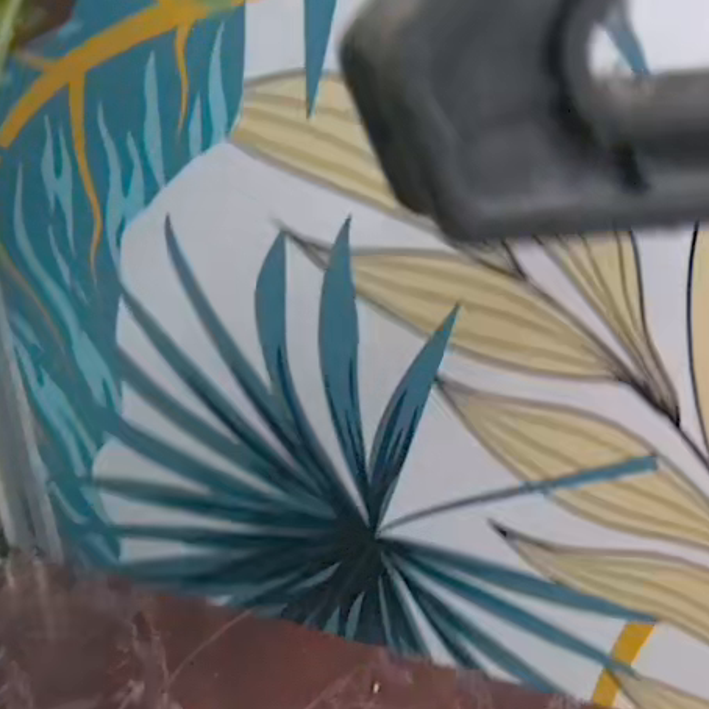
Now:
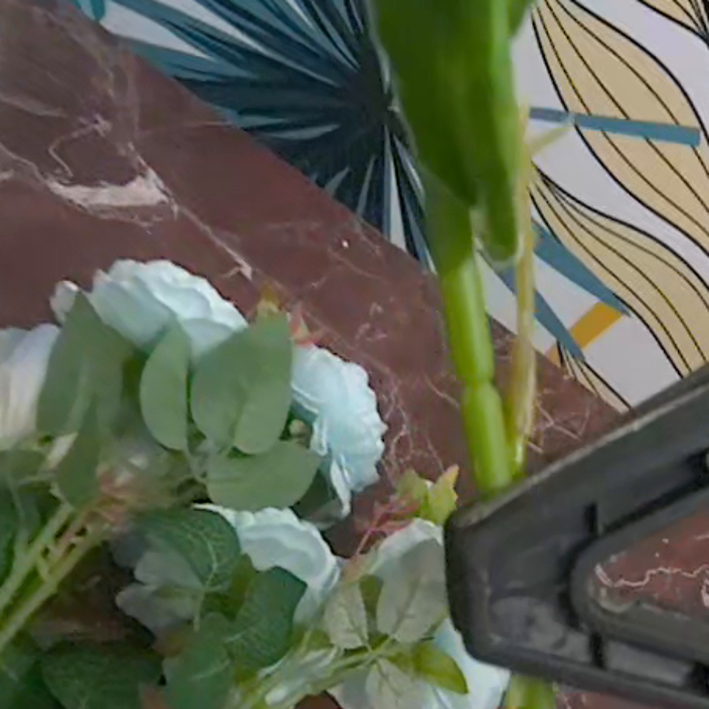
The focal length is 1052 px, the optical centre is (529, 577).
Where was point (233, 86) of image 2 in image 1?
[241, 567]
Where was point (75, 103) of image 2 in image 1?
[109, 680]
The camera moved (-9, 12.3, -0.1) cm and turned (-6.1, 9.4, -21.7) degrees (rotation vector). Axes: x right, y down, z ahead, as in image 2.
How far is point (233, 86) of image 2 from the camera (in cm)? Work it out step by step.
Same point in image 1: (241, 567)
Lens distortion: small, but non-square pixels can throw off triangulation
Depth by eye ~ 68.7 cm
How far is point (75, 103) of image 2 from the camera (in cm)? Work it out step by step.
Same point in image 1: (109, 680)
Lens distortion: small, but non-square pixels can throw off triangulation
Depth by eye ~ 57.8 cm
